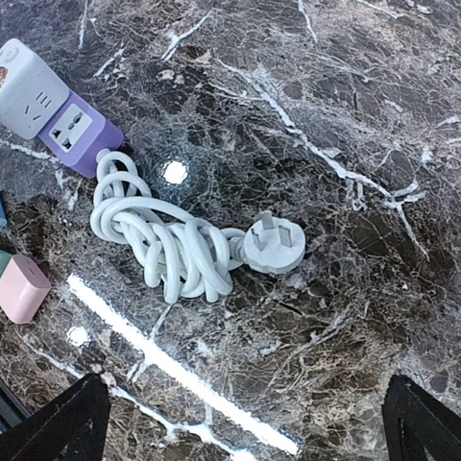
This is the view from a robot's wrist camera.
- Which word, left or right, makes 'the purple power strip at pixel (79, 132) is not to the ___ of the gripper' false from the camera's view?
- left
- Sliding the purple power strip straight sideways out of the frame, which way is the shorter trip, right or left?
- left
